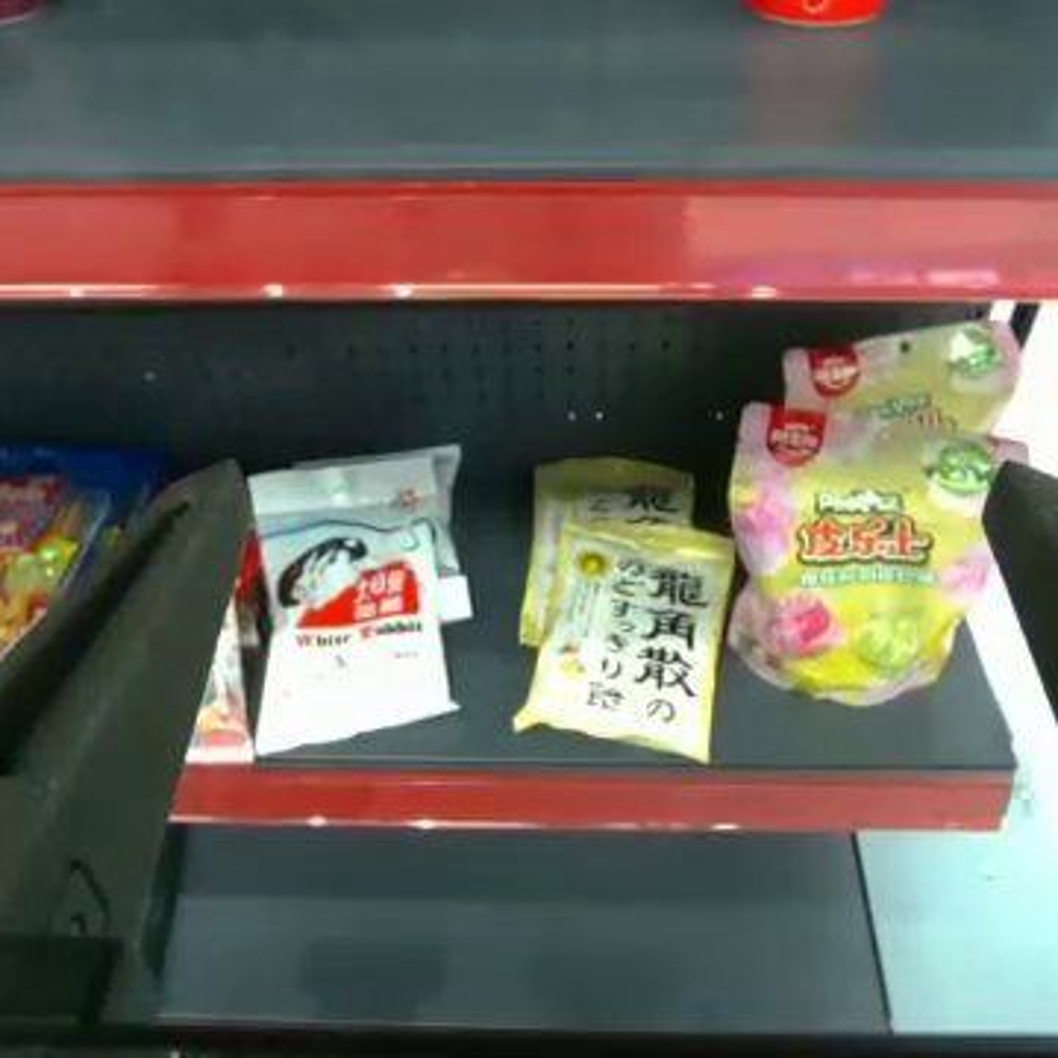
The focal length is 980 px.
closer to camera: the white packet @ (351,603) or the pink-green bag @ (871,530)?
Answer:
The pink-green bag.
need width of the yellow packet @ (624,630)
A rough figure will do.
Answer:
Roughly 12 cm.
